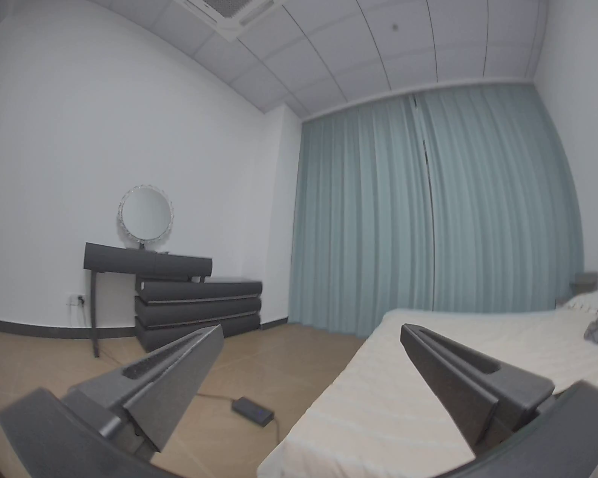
Tell me the distance from the camera to the surface at (x=292, y=264). (in centimetres) Answer: 252 centimeters
Please tell me the depth of the surface at (x=250, y=162) as seen from the camera. (in centimetres) Answer: 249 centimeters
Please compare the surface at (x=343, y=204) and the surface at (x=487, y=300) and say which is nearer to the camera. Answer: the surface at (x=487, y=300)
Now find how far the surface at (x=292, y=264) is from the surface at (x=250, y=162). (in centimetres) Answer: 147 centimeters
